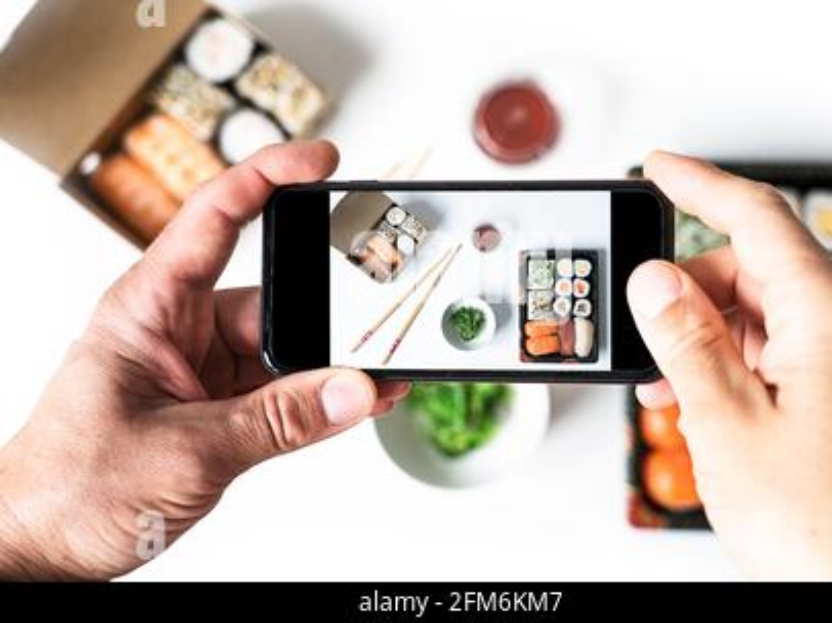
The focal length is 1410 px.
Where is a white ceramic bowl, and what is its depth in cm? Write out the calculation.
Location: (478, 460)
Edge pixels: (392, 458), (548, 423)
Size in the image = sqrt((548 - 392)^2 + (458 - 423)^2) = 160 px
Real size ≈ 7.8 cm
Distance = focal length * real size / size in the image = 1410 * 7.8 / 160 = 68.7 cm
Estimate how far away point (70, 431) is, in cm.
56.2
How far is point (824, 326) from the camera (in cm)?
50.4
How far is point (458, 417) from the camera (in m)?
0.69
